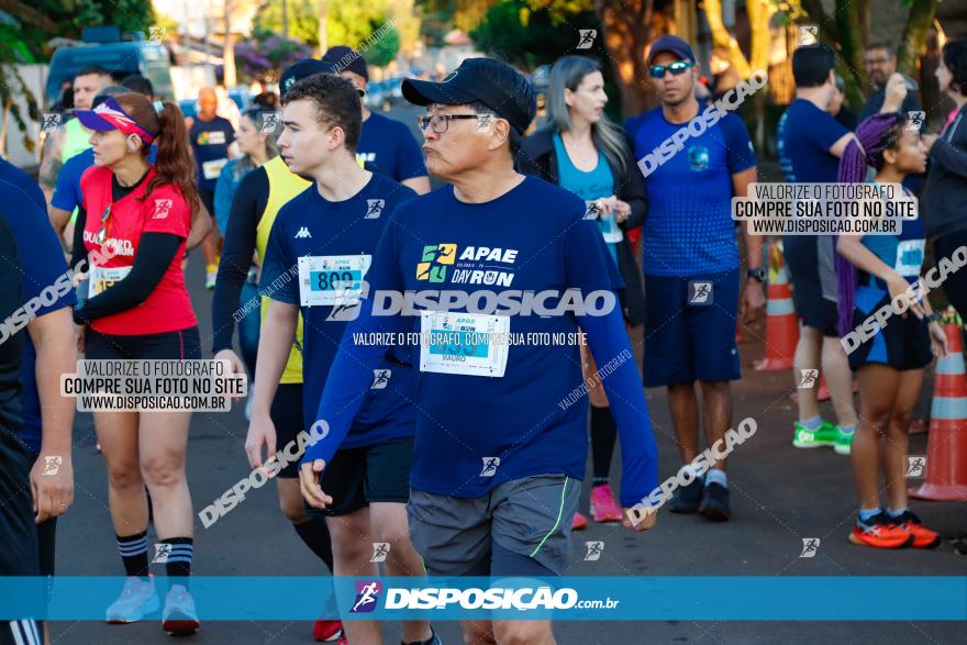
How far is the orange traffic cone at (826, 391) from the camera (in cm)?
959.4
